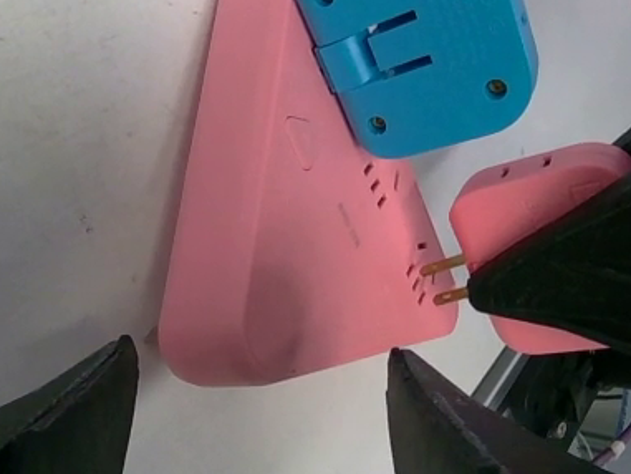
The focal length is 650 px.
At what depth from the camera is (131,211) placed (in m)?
0.190

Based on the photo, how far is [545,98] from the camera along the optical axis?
393 millimetres

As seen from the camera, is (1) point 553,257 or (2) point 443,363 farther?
(2) point 443,363

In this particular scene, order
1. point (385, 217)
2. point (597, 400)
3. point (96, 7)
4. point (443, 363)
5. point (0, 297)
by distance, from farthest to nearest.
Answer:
point (597, 400) > point (443, 363) > point (385, 217) > point (96, 7) > point (0, 297)

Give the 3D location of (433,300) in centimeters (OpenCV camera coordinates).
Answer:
(4.4, 2.4, 24.4)

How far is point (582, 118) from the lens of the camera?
43.3 cm

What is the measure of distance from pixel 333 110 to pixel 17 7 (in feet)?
0.298

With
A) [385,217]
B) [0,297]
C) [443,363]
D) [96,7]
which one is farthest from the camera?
[443,363]

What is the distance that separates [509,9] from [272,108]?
0.212 ft

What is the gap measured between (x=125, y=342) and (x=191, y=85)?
9.4 cm

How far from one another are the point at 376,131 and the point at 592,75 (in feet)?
0.990

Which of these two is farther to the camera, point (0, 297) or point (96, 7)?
point (96, 7)

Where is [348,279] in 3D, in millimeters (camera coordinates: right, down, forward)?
(10, 13, 198)

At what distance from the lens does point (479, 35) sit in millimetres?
174

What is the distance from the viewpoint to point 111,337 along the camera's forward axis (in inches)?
7.28

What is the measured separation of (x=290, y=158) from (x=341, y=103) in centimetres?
3.0

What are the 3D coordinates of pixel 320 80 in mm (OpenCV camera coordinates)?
(1, -46, 195)

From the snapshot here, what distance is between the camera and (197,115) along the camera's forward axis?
19.3cm

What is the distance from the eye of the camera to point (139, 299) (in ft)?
0.630

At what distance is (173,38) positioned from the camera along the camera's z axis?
0.202 m

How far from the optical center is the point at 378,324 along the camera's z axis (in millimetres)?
211

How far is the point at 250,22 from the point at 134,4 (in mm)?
35

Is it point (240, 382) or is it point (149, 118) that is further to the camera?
point (149, 118)
